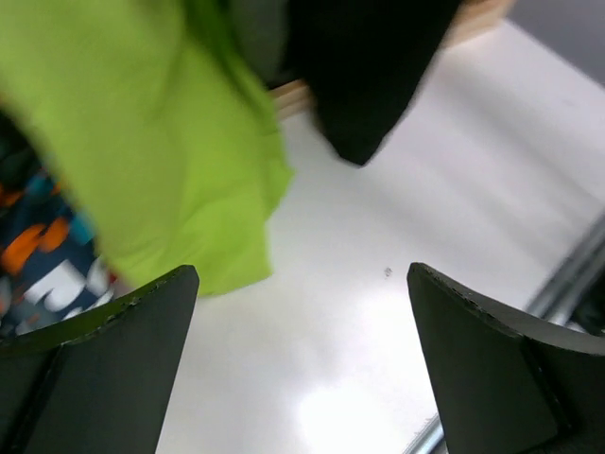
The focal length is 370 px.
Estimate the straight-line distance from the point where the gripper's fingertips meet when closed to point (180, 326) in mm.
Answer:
50

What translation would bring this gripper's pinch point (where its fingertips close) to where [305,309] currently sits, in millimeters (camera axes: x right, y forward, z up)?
(2, 269, -73)

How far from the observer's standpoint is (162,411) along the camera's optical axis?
0.376 ft

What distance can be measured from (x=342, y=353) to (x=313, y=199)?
18.8cm

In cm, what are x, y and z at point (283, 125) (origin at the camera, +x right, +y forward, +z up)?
(-3.1, 50.2, 14.2)

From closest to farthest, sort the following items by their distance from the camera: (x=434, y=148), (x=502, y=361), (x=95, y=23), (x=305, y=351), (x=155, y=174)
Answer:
(x=502, y=361) < (x=95, y=23) < (x=155, y=174) < (x=305, y=351) < (x=434, y=148)

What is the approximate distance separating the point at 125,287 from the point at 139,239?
0.113 metres

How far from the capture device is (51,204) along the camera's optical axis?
0.321 metres

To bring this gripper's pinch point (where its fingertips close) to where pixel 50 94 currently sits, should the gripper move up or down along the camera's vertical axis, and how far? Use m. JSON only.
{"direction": "up", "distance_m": 0.082}

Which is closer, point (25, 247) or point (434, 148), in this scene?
point (25, 247)

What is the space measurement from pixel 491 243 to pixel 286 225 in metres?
0.257

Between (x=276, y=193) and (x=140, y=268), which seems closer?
(x=140, y=268)

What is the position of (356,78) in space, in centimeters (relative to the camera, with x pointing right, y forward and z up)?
(5.1, 37.1, 15.3)

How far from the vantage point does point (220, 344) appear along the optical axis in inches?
15.75

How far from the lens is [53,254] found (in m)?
0.296

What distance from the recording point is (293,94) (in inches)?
18.93

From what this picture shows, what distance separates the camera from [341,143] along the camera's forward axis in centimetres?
46.9

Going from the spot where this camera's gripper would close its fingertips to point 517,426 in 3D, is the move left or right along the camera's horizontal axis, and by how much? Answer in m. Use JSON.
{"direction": "right", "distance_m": 0.045}

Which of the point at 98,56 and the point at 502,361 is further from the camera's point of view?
the point at 98,56

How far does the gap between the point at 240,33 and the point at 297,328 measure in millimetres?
312

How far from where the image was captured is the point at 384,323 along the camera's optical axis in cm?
41.9

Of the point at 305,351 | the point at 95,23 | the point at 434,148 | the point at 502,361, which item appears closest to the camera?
the point at 502,361

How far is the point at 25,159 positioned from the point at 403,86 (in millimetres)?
338

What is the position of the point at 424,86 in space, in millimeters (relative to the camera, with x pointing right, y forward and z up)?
(176, 542, 211)

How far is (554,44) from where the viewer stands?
2.043 ft

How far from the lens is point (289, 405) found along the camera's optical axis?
382mm

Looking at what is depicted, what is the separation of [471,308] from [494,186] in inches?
17.82
